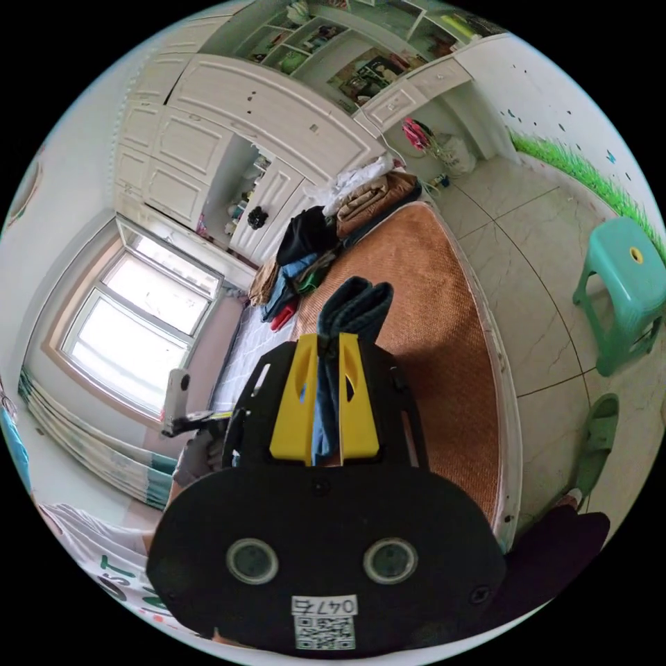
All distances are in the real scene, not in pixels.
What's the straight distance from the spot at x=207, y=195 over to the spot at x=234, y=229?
45.7 centimetres
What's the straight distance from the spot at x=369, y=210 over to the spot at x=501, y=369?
64.6 centimetres
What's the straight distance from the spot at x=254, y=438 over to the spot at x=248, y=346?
153.5 centimetres
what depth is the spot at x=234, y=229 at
160.9 centimetres
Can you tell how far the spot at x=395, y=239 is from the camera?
54.0 centimetres
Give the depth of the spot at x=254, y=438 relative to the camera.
6.1 centimetres
